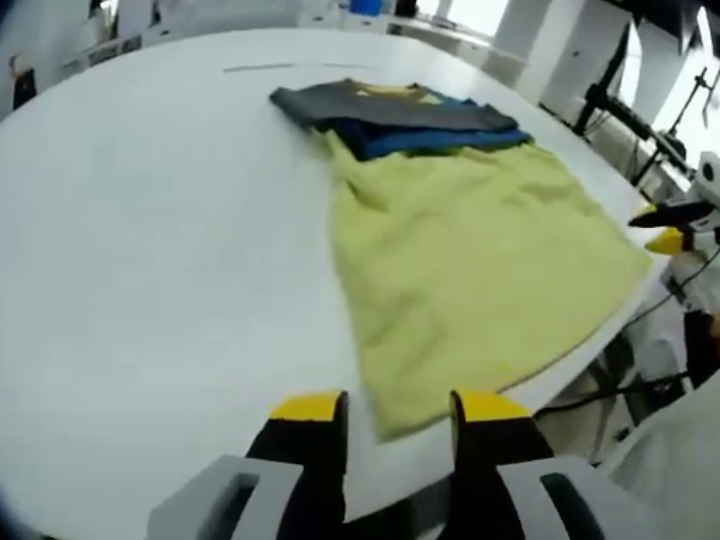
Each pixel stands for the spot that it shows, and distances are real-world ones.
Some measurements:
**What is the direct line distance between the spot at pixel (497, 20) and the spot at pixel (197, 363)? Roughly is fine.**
I'd say 559 centimeters.

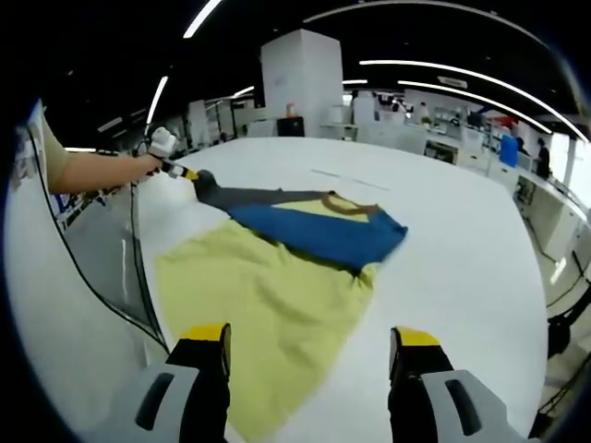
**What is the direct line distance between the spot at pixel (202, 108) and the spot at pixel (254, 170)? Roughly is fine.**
I'd say 558 centimeters.

